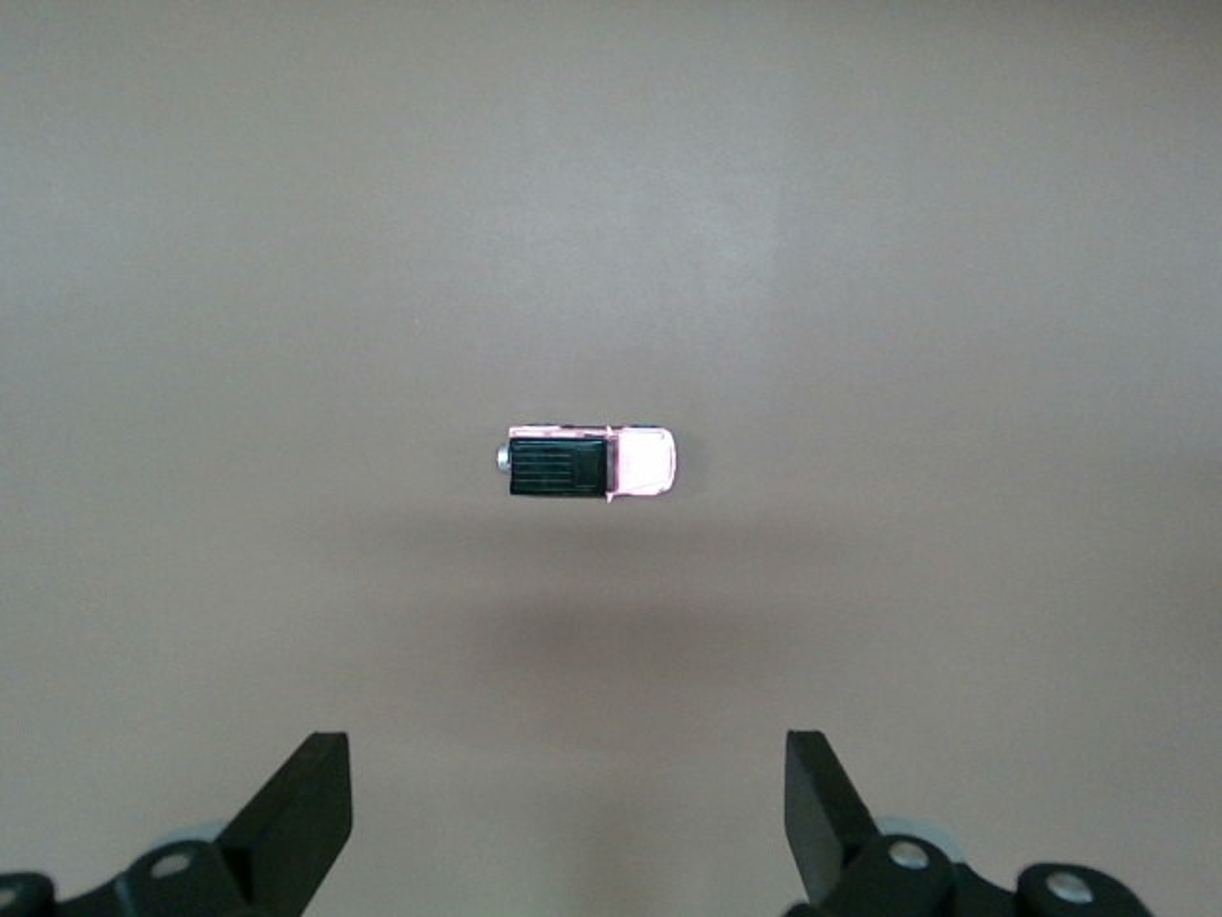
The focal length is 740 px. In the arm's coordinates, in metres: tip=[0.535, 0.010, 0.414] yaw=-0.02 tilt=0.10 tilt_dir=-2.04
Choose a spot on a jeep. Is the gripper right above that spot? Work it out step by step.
Jeep: at (594, 465)
Where the gripper would land: (625, 458)
Offset right in the picture ~ -0.022 m
Offset up in the picture ~ -0.001 m
Picture right, in the arm's axes = (cos(yaw), sin(yaw)) = (cos(-0.02), sin(-0.02)) = (1.000, -0.020)
Picture up, in the arm's axes = (-sin(yaw), cos(yaw)) = (0.020, 1.000)
Move = offset right * picture right + offset up * picture up = -0.022 * (1.000, -0.020) + (-0.001) * (0.020, 1.000) = (-0.022, -0.001) m
New position = tip + move = (0.535, 0.010) + (-0.022, -0.001) = (0.513, 0.009) m
Length of the move = sqrt((-0.022)**2 + (-0.001)**2) = 0.022 m
Lined up (within 0.02 m)? 0.022 >= 0.02, so no
